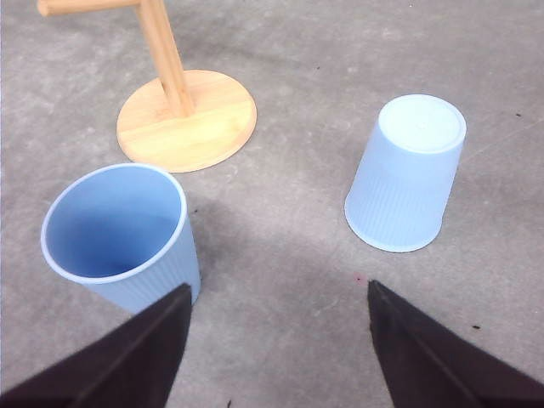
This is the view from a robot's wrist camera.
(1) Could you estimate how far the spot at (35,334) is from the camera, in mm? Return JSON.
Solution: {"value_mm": 297}
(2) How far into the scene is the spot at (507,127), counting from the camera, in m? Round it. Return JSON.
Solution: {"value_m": 0.40}
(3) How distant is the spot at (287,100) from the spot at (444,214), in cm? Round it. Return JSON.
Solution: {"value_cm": 21}
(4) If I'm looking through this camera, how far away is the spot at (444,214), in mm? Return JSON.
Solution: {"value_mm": 341}
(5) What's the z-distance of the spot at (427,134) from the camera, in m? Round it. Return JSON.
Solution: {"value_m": 0.25}
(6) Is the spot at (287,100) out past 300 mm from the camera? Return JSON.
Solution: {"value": true}
